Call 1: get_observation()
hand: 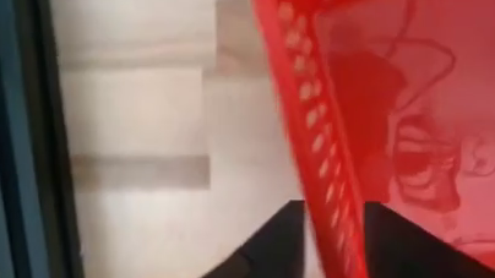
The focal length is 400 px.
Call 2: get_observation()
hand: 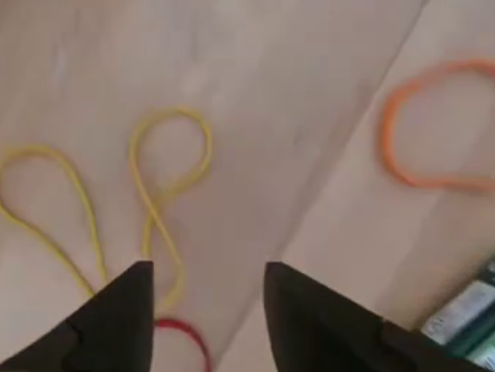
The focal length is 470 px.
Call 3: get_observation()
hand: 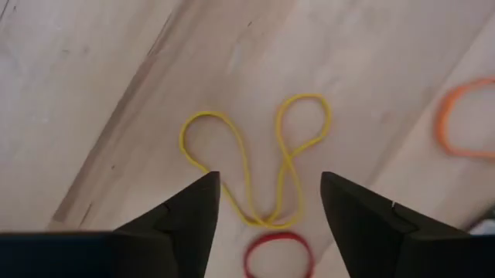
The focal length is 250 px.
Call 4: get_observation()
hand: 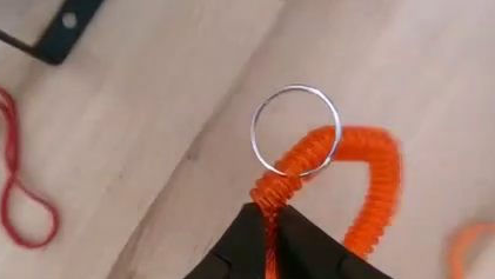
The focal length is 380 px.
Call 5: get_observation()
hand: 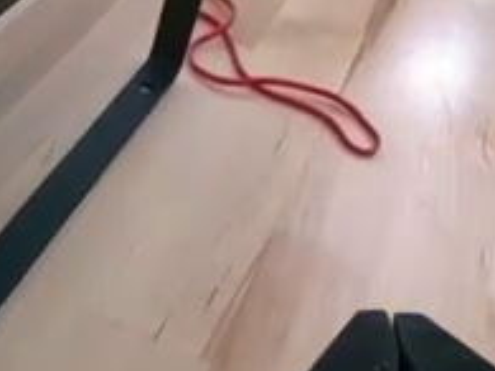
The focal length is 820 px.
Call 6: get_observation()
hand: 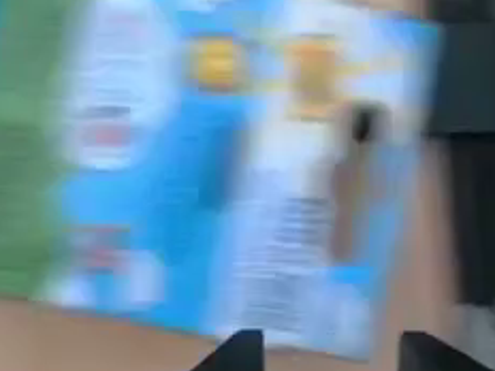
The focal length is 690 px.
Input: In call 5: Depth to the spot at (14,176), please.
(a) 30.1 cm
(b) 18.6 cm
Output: (a)
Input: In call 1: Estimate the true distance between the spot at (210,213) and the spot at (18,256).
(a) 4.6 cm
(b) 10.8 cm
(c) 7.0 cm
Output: (c)
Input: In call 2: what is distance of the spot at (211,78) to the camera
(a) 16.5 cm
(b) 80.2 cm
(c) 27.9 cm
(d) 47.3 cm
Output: (a)
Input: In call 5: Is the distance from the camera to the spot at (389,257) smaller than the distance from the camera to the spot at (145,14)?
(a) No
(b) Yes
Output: (b)
